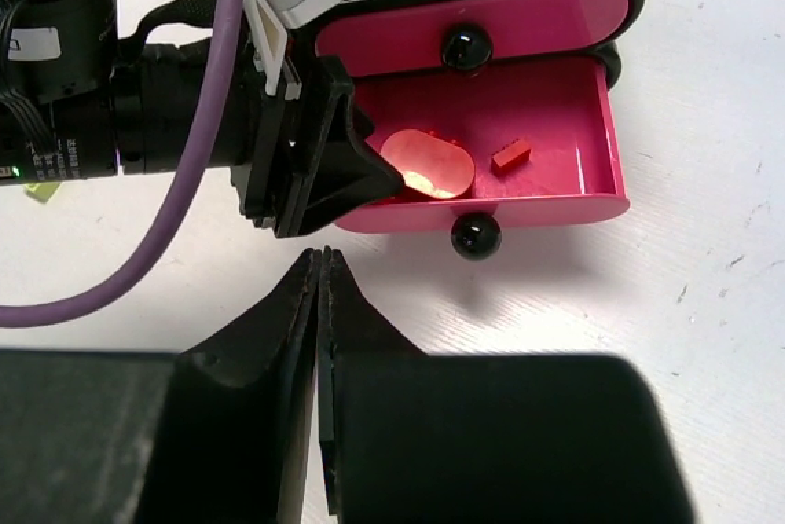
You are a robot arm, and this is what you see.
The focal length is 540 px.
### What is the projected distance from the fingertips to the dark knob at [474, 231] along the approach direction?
108 mm

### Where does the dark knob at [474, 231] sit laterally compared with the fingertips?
right: 83 mm

